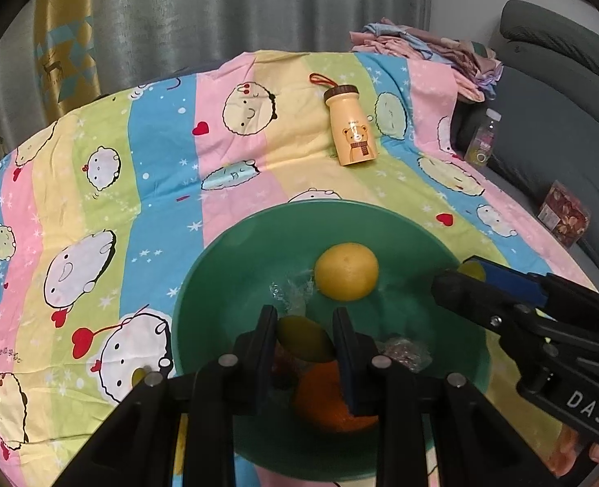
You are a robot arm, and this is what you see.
The spot at pixel (x=400, y=262) vs the spot at pixel (x=453, y=261), which is nearer the lens?

The spot at pixel (x=453, y=261)

Give me the depth of the spot at pixel (x=265, y=181). Use cm.

Roughly 38.5 centimetres

how far away is the spot at pixel (x=410, y=131) from the camera in this shot
Use cm.

Roughly 49.2 centimetres

Which has the lower depth value, the spot at pixel (x=341, y=230) or the spot at pixel (x=266, y=199)?

The spot at pixel (x=341, y=230)

Need depth of the spot at pixel (x=487, y=77) from the camera. Use cm.

Roughly 39.4 centimetres

Straight-line distance, the spot at pixel (x=265, y=181) to the spot at pixel (x=487, y=77) (cm)?

Roughly 62.7 centimetres

